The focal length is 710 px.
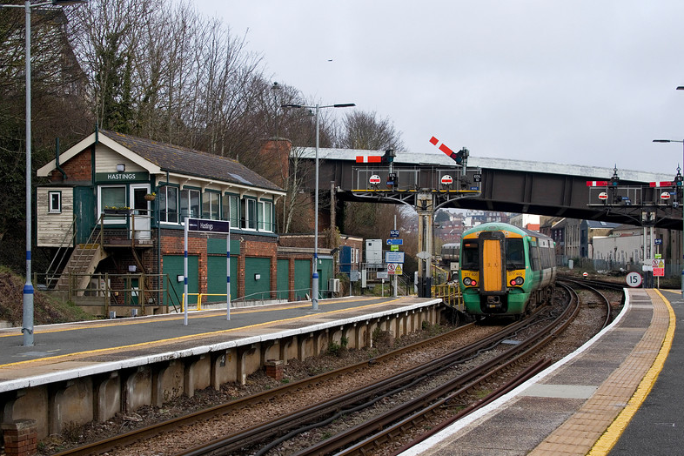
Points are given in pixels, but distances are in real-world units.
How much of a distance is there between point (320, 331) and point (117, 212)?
9.85 meters

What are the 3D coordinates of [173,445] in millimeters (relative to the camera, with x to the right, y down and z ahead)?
(-2235, 2883, 9505)

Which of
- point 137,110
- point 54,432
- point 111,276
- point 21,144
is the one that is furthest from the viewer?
point 137,110

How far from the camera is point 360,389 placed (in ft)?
44.0

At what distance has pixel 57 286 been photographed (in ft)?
70.7

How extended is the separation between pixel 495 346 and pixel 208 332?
8967 mm

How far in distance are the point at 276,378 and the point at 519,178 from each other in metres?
29.4

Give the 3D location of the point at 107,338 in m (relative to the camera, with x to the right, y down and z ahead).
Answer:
(-4.41, 2.09, 13.47)

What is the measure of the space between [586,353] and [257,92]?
3308cm

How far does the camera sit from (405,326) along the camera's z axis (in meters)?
23.7

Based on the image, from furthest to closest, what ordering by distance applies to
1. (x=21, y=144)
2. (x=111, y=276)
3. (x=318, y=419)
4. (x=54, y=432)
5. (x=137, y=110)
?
(x=137, y=110)
(x=21, y=144)
(x=111, y=276)
(x=318, y=419)
(x=54, y=432)

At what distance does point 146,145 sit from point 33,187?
198 inches

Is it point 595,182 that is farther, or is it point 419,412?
point 595,182

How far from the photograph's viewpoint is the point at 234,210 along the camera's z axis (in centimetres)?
2723

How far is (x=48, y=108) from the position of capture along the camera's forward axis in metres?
28.9

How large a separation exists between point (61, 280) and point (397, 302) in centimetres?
1117

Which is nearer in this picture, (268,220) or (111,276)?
(111,276)

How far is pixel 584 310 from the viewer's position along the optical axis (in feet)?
101

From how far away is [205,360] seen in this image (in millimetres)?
12852

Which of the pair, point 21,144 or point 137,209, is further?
point 21,144

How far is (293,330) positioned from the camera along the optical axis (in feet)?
50.2

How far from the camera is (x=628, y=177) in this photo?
1591 inches

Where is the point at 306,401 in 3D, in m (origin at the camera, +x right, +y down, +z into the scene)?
(-0.63, 3.12, 12.83)
